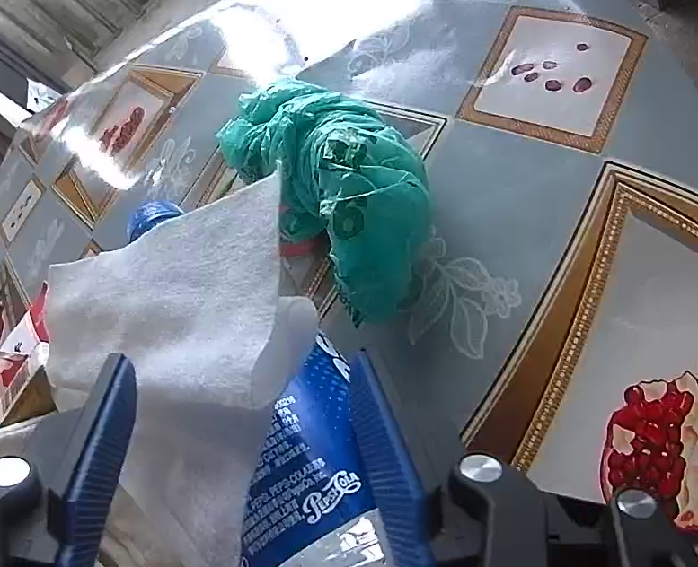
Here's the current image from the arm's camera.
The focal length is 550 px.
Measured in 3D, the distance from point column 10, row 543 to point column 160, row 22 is 85.4 inches.
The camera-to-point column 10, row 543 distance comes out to 2.4 inches.
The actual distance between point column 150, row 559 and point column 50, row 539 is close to 5.1 inches.
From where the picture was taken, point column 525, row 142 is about 7.7 inches away.
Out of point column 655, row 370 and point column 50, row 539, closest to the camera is point column 50, row 539.
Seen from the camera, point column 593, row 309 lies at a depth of 6.2 inches.
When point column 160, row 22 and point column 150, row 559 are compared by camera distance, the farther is point column 160, row 22.
